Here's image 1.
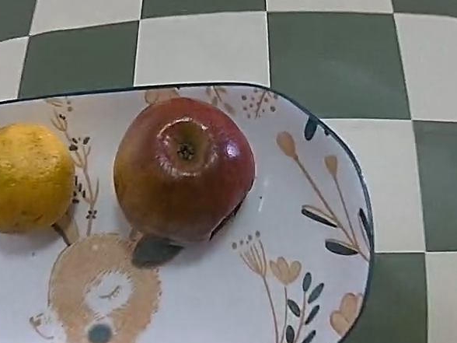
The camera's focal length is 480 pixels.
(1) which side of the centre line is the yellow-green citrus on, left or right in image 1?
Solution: Left.
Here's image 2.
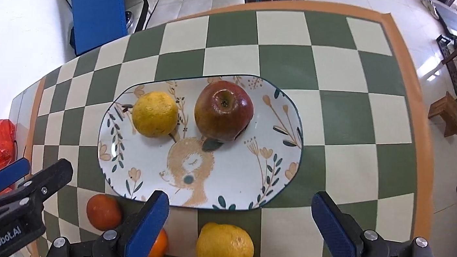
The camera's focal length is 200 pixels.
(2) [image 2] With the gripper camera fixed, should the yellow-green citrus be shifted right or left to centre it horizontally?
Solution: Right.
